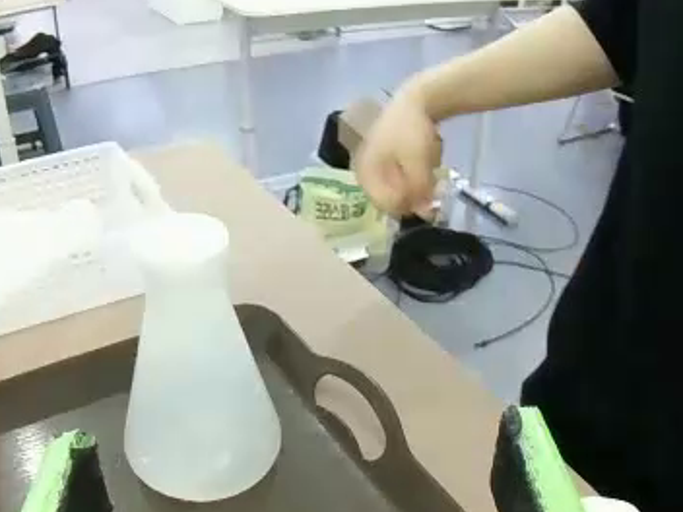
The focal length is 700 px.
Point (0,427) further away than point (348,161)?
No

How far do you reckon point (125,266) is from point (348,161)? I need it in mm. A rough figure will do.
1787 millimeters

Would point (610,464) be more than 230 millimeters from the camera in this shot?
Yes

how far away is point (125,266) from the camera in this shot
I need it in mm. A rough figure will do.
598 millimeters

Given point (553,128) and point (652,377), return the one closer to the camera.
Point (652,377)

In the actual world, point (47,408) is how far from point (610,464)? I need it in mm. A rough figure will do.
440 millimeters

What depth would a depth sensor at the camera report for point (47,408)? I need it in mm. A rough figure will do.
479 millimeters

